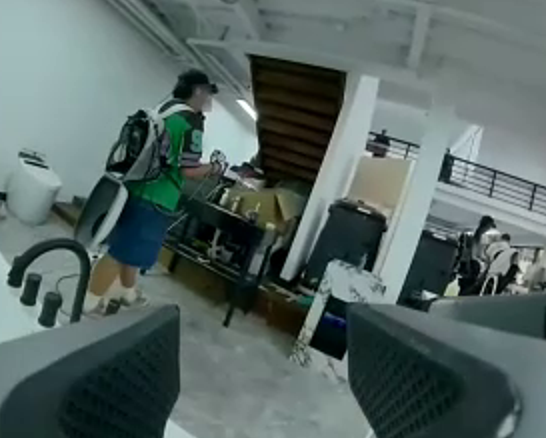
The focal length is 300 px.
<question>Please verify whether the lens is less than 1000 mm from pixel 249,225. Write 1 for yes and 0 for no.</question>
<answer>0</answer>
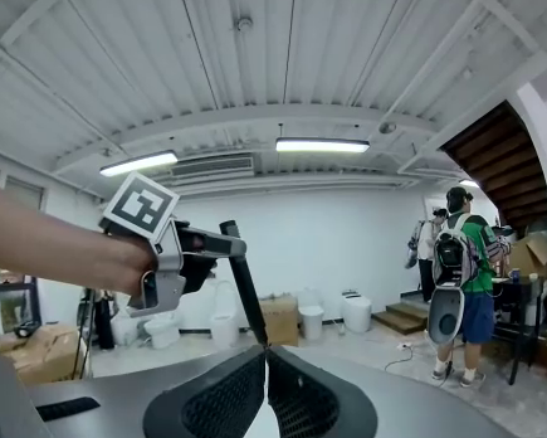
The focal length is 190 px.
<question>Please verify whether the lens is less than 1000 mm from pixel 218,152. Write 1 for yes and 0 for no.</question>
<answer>0</answer>
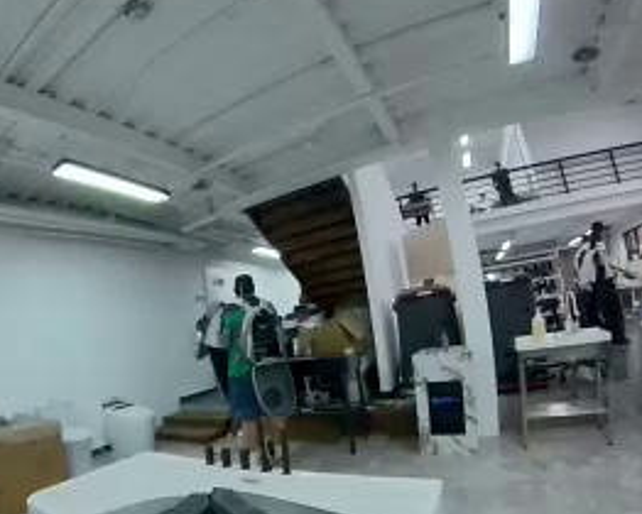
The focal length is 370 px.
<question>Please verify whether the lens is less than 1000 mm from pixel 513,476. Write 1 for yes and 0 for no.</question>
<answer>0</answer>
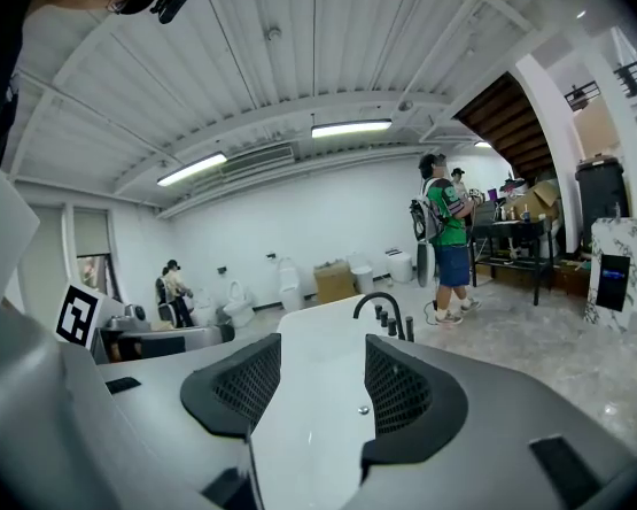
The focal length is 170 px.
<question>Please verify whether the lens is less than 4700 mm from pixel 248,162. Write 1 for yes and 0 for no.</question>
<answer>1</answer>
